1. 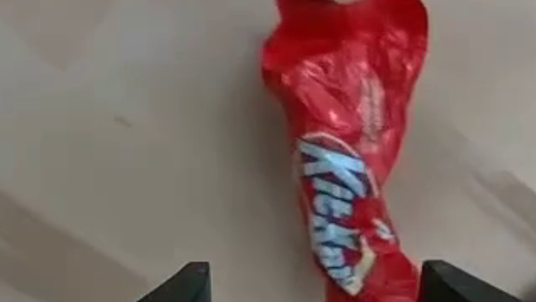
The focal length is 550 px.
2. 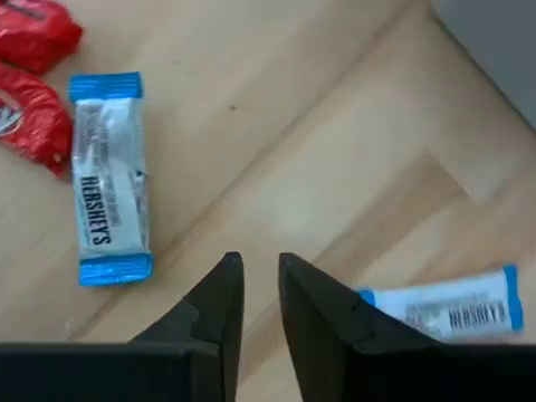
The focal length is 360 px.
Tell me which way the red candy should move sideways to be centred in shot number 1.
left
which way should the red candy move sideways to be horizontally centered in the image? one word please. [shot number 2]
right
